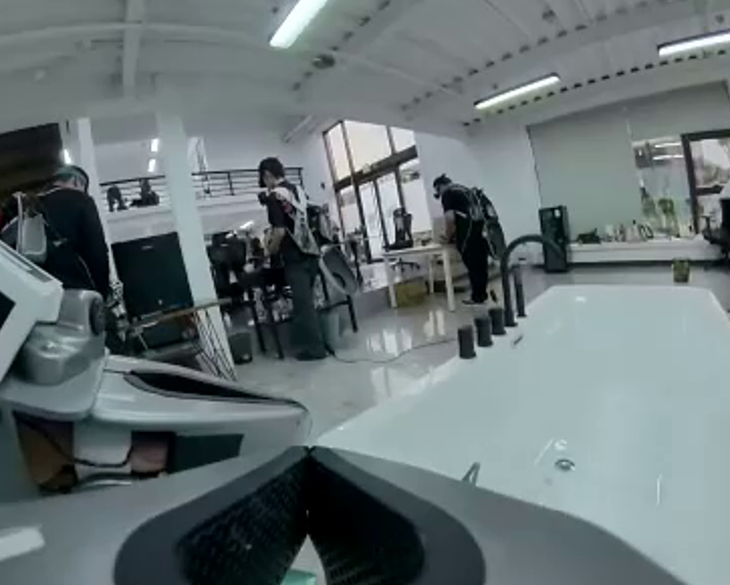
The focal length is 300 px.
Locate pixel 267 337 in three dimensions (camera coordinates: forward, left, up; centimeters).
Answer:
(300.9, 101.1, -47.1)

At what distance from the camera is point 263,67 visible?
2.515 m

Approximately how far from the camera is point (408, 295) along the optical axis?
404.3 centimetres

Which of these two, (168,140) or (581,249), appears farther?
(581,249)

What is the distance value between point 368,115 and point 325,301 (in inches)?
106.51

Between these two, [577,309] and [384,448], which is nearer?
[384,448]

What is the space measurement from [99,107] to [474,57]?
3883 millimetres

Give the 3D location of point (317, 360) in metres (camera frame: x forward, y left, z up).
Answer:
(2.559, 0.404, -0.587)

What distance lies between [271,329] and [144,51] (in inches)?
106.77

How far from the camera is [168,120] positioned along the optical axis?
7.384 ft

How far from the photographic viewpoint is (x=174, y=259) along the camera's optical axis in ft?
5.285

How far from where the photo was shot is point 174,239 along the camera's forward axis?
1.604m

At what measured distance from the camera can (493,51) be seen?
2886 millimetres

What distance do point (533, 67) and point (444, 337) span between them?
3.279 metres

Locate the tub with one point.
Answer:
(622, 386)

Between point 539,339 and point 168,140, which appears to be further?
point 168,140

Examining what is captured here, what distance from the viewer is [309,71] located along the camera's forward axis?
282.3 centimetres

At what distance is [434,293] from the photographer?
4.547m
